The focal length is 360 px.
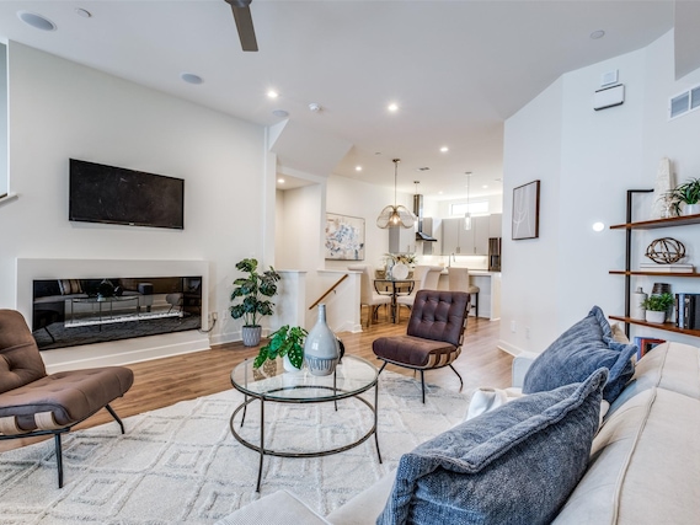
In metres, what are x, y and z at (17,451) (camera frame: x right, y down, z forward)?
(-1.92, 1.09, 2.00)

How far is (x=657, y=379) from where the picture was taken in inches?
45.9

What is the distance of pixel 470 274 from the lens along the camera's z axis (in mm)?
7706

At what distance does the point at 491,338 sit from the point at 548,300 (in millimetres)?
1728

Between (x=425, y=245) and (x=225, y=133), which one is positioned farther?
(x=425, y=245)

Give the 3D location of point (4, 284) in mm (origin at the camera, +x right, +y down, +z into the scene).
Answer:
(-3012, 193, 3014)

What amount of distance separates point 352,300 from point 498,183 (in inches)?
192

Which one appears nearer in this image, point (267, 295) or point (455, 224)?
point (267, 295)

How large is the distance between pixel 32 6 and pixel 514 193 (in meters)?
4.87

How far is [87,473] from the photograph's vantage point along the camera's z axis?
1827mm

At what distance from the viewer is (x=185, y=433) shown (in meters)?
2.28

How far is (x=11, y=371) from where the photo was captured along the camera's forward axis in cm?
203

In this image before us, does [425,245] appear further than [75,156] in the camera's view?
Yes

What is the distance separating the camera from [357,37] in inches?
118

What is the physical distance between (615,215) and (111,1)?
4464mm

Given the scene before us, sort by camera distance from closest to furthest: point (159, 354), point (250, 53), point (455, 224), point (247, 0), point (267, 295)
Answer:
point (247, 0)
point (250, 53)
point (159, 354)
point (267, 295)
point (455, 224)

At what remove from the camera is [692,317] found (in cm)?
265

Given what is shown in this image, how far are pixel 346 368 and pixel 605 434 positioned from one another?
1.70 m

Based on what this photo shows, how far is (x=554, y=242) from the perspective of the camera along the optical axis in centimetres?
382

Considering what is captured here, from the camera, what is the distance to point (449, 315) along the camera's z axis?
11.1 feet

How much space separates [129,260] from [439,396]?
3349 millimetres

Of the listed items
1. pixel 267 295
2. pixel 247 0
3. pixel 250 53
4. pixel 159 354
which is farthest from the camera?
pixel 267 295

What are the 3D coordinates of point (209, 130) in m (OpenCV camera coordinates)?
(-1.76, -1.65, 4.45)
